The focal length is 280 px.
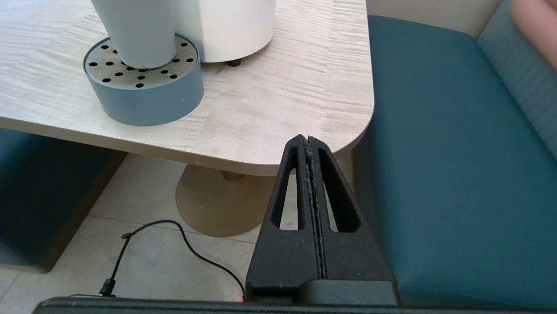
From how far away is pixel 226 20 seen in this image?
0.336 m

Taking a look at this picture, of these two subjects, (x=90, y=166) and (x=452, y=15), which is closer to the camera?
(x=90, y=166)

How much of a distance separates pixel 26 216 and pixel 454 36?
5.340 ft

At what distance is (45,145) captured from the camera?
73.0 centimetres

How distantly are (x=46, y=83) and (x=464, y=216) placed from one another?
79.5 centimetres

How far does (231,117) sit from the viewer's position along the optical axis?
1.087ft

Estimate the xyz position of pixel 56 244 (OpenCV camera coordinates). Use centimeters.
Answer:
(-69.2, 26.5, 86.1)

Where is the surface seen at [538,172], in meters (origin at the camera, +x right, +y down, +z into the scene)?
(0.690, 0.036, 0.738)

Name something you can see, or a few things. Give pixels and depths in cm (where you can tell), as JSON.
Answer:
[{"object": "cup", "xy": [135, 30], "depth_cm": 26.5}, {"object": "black cable", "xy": [182, 235]}]

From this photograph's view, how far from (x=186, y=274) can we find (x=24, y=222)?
45.7 centimetres

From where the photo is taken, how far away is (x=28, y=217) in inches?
28.75

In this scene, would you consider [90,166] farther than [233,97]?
Yes

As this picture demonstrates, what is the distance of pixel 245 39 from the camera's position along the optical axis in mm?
369

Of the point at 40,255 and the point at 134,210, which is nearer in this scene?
the point at 40,255

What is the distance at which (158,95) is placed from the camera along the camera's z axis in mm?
288

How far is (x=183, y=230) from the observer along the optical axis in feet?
3.247

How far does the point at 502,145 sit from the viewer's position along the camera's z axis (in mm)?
789

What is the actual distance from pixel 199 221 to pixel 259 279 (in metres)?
0.986
